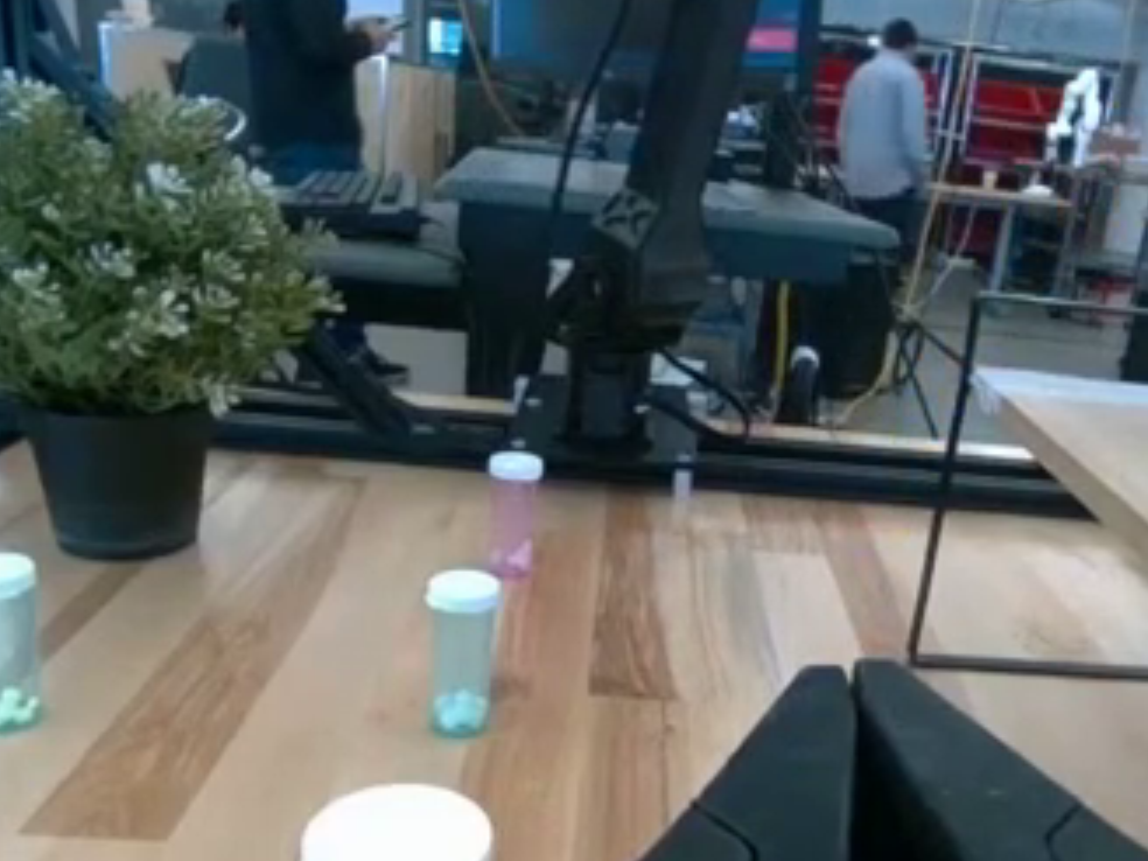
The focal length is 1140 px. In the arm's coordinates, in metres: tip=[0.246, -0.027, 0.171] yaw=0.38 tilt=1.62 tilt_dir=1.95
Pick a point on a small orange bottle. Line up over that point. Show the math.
Small orange bottle: at (397, 845)
Spot straight below the gripper: below the image
Error right in the image ≈ -0.083 m
Error up in the image ≈ 0.138 m
Image right, in the arm's axes = (cos(yaw), sin(yaw)) = (cos(0.38), sin(0.38)) = (0.929, 0.371)
Image up, in the arm's axes = (-sin(yaw), cos(yaw)) = (-0.371, 0.929)
Move = error right * image right + error up * image up = -0.083 * (0.929, 0.371) + 0.138 * (-0.371, 0.929) = (-0.128, 0.097) m
New position = tip + move = (0.246, -0.027) + (-0.128, 0.097) = (0.118, 0.070) m
Length of the move = sqrt((-0.128)^2 + 0.097^2) = 0.161 m
Lined up before moving (within 0.02 m)? 0.161 >= 0.02, so no
